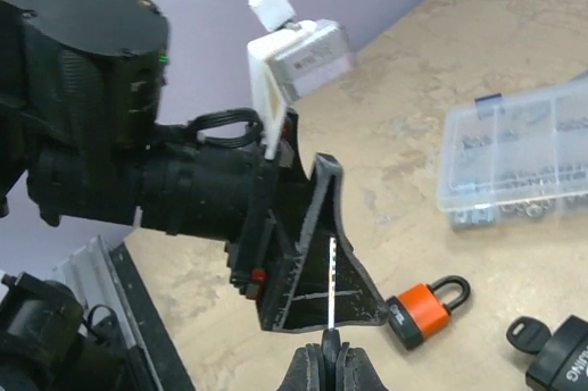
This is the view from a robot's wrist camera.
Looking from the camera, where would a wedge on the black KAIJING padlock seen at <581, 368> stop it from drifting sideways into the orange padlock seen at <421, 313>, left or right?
left
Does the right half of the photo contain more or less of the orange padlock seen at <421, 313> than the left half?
more
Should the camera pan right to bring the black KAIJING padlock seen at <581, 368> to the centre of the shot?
yes
